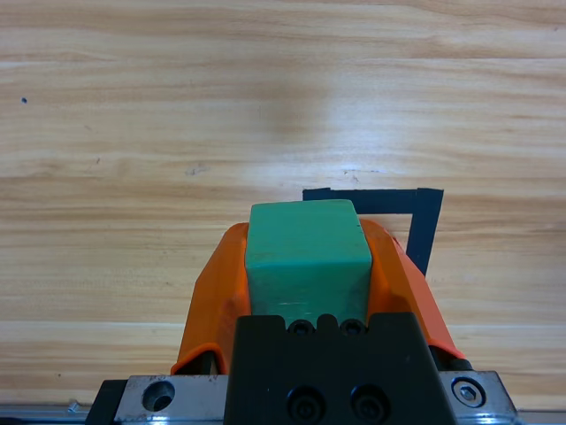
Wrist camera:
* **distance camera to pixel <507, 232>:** 26.7 cm
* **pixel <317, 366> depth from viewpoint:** 6.8 cm
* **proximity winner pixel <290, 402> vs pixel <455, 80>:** Pixel <290, 402>
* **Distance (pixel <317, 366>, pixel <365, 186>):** 19.9 cm
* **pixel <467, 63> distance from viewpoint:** 21.6 cm
